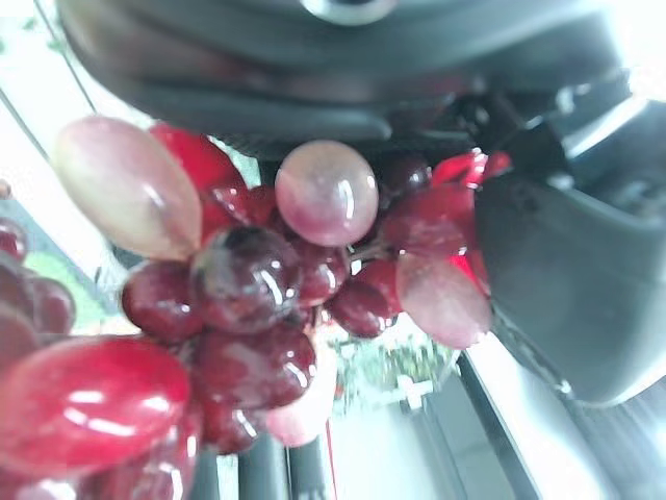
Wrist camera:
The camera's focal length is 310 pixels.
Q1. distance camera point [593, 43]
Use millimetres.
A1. Roughly 41 millimetres from the viewpoint.

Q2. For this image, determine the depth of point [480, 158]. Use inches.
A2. That's 3.4 inches.

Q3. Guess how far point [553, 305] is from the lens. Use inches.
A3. 2.4 inches or so.

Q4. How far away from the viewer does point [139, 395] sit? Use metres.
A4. Depth: 0.062 metres.

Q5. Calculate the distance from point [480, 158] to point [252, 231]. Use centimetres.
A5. It's about 6.3 centimetres.

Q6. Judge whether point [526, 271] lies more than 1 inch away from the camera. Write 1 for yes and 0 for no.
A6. 1

